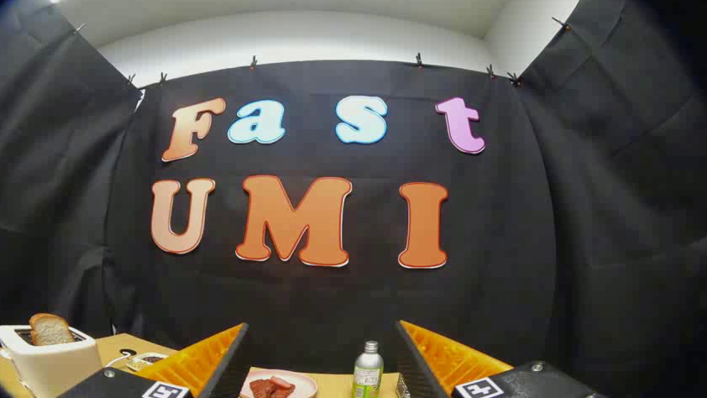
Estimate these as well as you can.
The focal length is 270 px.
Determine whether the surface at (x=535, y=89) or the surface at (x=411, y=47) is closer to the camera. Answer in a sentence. Between the surface at (x=411, y=47) and the surface at (x=535, y=89), the nearer to the camera turns out to be the surface at (x=535, y=89).
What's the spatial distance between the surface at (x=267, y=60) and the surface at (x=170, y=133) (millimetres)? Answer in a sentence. The vector from the surface at (x=267, y=60) to the surface at (x=170, y=133) has a length of 637 mm.
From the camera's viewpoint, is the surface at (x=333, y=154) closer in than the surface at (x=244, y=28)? Yes.
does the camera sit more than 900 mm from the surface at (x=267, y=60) Yes.
